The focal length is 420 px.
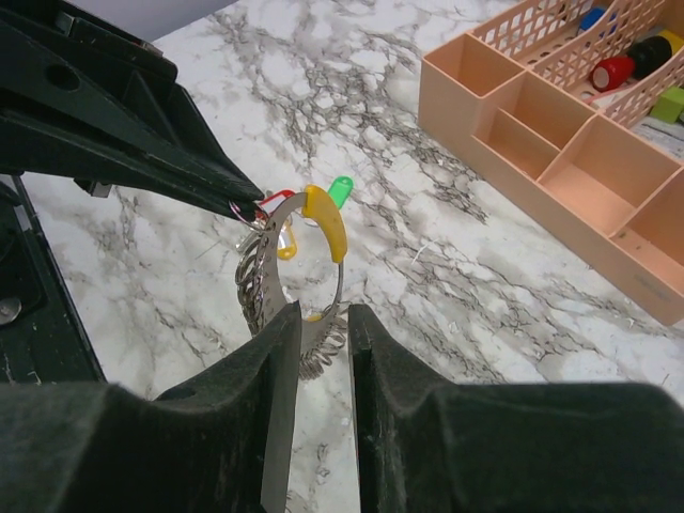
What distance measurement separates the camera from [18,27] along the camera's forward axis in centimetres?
14.3

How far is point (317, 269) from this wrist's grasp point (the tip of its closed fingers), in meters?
0.26

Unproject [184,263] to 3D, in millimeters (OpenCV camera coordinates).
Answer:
(-163, 5, 429)

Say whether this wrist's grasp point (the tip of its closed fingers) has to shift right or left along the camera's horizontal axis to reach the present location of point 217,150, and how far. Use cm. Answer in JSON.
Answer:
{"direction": "left", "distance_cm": 5.0}

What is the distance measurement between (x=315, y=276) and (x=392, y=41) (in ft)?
1.23

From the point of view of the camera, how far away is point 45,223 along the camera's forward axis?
47.2 centimetres

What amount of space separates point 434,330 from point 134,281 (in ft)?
0.98

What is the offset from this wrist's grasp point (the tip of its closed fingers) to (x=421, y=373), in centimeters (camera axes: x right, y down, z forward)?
(2.2, 0.5, -6.5)

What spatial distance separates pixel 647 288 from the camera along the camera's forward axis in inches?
13.69

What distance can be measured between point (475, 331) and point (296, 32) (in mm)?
499

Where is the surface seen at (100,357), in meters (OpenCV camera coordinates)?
(-0.225, 0.092, 0.386)

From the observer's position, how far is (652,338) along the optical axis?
351mm

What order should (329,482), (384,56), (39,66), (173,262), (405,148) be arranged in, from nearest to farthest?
(39,66) → (329,482) → (173,262) → (405,148) → (384,56)

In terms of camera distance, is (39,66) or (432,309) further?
(432,309)

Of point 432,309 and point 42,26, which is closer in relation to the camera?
point 42,26

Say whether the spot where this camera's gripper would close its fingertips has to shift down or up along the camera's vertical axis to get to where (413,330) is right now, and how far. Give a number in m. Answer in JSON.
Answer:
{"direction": "down", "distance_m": 0.046}

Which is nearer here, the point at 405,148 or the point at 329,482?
the point at 329,482

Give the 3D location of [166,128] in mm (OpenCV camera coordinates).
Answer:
(-73, -54, 173)

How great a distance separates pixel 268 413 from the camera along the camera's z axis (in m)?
0.08

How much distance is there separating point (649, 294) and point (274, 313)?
328 mm

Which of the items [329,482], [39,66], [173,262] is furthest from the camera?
[173,262]

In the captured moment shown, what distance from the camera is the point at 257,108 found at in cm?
53.6

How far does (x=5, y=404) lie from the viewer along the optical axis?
1.30 inches

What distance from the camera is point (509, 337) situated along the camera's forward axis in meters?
0.36

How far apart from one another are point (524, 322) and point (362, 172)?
22.7 centimetres

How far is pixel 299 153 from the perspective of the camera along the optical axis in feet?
1.61

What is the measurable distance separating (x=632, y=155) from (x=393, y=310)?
24.5 cm
